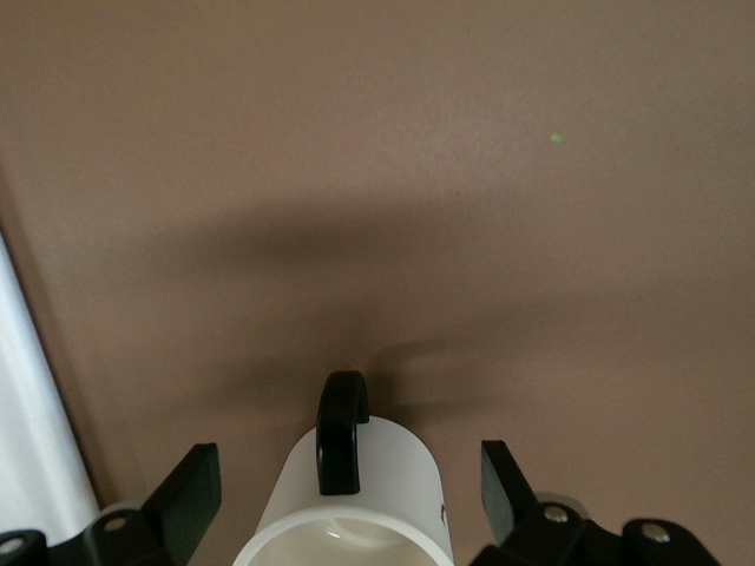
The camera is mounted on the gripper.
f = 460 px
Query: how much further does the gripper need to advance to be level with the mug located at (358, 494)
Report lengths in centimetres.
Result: approx. 2.0 centimetres
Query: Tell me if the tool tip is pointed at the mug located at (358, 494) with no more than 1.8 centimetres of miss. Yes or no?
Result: no
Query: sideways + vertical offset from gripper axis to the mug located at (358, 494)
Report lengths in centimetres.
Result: 0.2 centimetres right and 2.9 centimetres down
